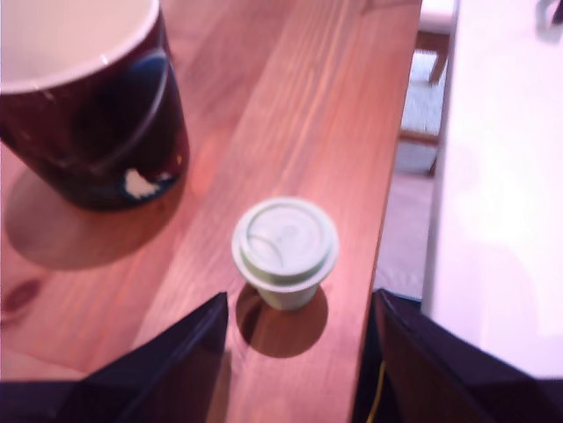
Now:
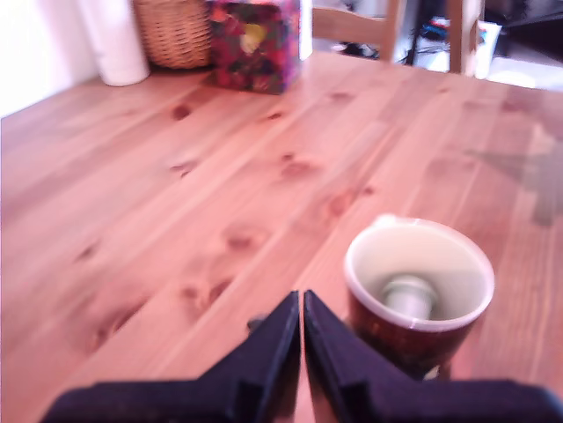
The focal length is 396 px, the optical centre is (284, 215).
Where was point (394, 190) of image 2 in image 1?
out of view
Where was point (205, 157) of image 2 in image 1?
out of view
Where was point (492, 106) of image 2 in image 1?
out of view
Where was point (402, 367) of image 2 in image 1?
[78, 185]
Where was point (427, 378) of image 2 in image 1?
[136, 196]
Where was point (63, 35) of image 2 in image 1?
out of view
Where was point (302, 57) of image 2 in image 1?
out of view
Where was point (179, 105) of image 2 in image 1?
out of view
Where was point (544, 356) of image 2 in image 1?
[308, 142]
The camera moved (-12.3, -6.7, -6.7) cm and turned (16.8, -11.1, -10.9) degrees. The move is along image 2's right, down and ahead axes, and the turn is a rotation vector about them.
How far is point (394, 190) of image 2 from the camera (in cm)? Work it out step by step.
Match in image 1: out of view, so can't triangulate
Depth by eye ≈ 41.7 cm
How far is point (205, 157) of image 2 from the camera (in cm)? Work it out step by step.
Match in image 1: out of view, so can't triangulate
Depth by eye ≈ 47.8 cm
